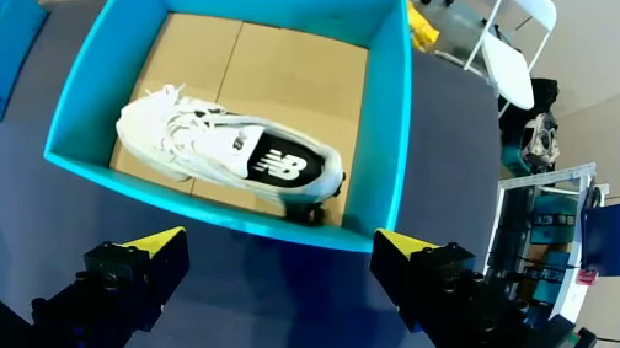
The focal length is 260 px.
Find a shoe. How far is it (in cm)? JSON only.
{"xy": [187, 138], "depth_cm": 25.8}
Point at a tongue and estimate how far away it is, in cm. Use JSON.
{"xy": [229, 144], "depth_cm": 24.3}
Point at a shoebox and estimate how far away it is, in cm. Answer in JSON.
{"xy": [308, 21], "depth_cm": 36.7}
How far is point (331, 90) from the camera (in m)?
0.38
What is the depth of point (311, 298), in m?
0.31
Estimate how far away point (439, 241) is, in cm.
33.8
